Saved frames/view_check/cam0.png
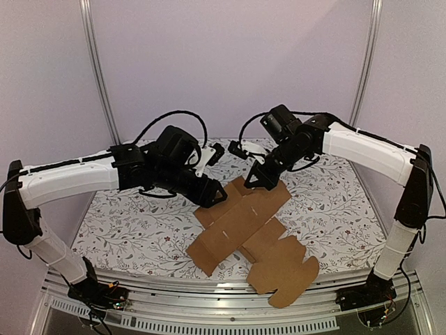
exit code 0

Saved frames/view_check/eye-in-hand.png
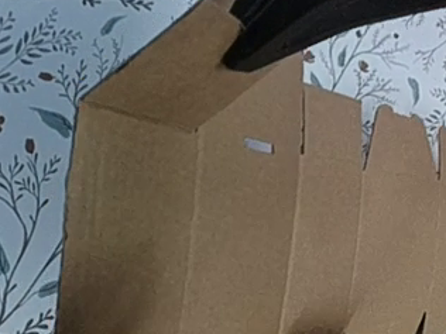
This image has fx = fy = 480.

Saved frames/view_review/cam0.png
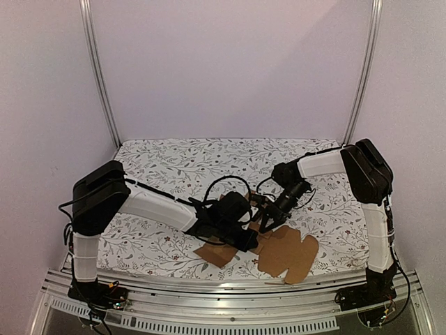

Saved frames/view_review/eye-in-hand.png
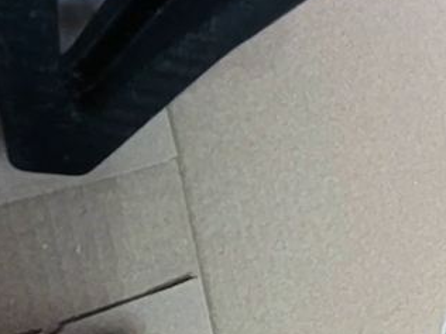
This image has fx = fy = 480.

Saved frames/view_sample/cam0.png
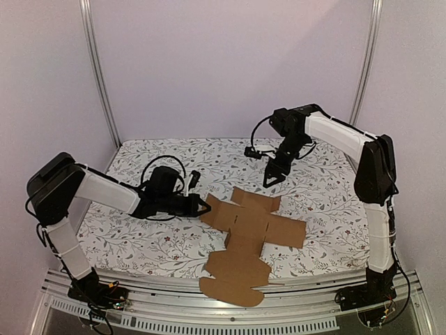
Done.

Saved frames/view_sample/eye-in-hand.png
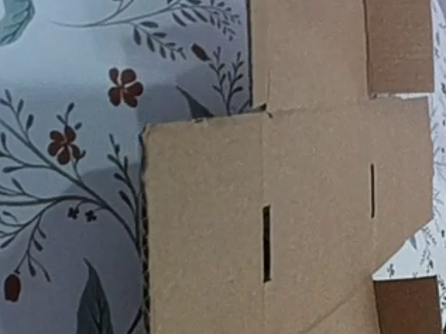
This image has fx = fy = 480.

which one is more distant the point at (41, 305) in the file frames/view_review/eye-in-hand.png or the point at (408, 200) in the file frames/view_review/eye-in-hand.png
the point at (408, 200) in the file frames/view_review/eye-in-hand.png
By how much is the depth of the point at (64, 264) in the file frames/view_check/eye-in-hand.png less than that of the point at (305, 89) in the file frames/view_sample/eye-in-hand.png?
80 mm
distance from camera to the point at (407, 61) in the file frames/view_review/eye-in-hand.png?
162 mm
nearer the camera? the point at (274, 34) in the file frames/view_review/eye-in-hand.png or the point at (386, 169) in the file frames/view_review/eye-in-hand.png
the point at (274, 34) in the file frames/view_review/eye-in-hand.png
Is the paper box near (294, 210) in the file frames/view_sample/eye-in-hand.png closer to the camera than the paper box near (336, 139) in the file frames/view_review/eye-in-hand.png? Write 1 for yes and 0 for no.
0
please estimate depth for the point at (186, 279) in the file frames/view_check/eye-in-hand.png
156 mm
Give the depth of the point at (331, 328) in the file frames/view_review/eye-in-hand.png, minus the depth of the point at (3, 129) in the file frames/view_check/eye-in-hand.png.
-149 mm
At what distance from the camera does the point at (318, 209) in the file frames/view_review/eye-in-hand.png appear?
133 mm
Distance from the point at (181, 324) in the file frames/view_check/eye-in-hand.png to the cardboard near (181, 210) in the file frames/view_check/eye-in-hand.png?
39 mm
